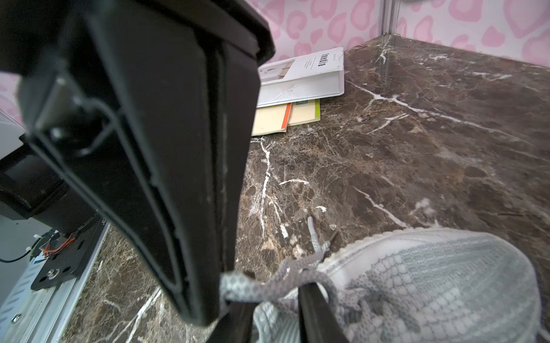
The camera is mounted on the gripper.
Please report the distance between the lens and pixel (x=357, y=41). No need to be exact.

57 cm

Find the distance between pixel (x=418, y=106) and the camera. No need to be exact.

30 cm

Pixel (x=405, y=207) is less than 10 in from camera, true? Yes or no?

yes

